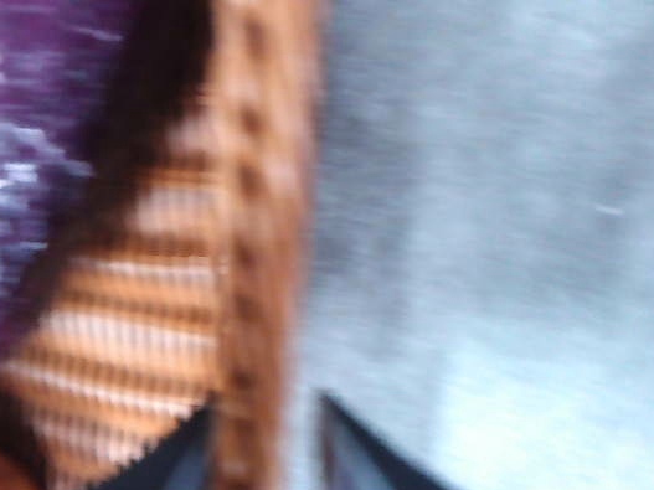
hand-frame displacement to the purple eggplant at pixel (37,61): Left by 43 millimetres / up by 75 millimetres / back by 5 millimetres
